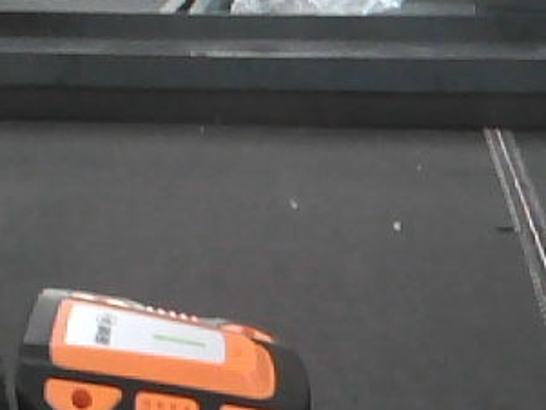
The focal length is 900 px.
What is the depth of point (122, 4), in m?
1.719
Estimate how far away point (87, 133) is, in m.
0.939
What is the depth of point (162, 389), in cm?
29.8
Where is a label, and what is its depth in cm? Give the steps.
Pixel: (91, 327)
Edges: (68, 323), (224, 343)
Size in pixels = √((224 - 68)² + (343 - 323)²) = 157 px
Real size ≈ 5.5 cm
Distance from the camera = focal length · real size / size in pixels = 900 · 5.5 / 157 = 31.5 cm
